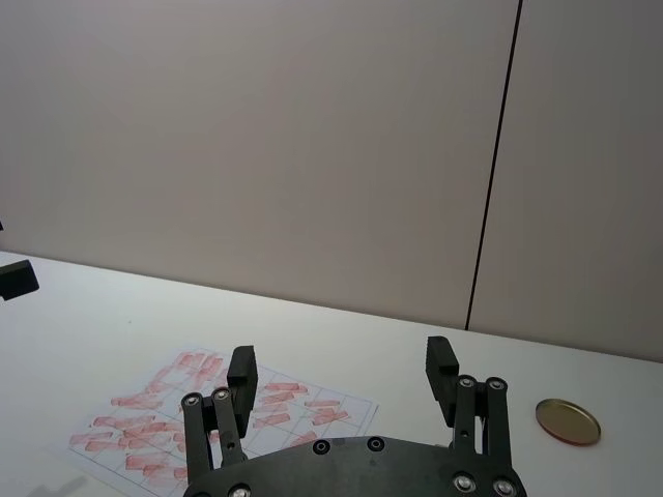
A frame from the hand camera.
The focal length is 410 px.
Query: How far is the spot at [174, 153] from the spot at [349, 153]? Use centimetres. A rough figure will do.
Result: 29 cm
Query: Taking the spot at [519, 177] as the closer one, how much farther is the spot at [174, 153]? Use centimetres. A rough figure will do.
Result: 14 cm
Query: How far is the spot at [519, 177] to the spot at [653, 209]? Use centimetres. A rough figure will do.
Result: 16 cm
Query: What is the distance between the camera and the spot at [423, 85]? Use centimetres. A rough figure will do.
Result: 52 cm
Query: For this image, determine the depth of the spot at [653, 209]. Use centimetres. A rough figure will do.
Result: 49 cm
